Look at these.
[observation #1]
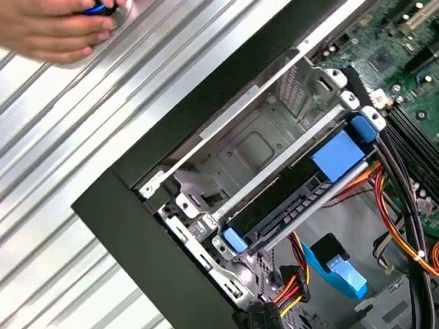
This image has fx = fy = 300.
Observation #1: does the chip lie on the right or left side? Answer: right
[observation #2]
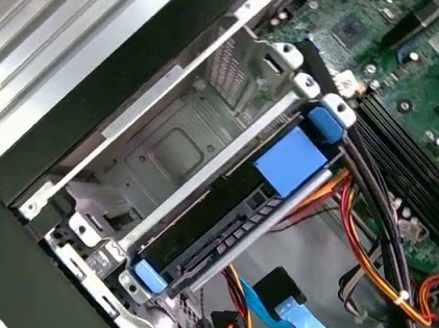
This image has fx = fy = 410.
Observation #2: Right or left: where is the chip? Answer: right
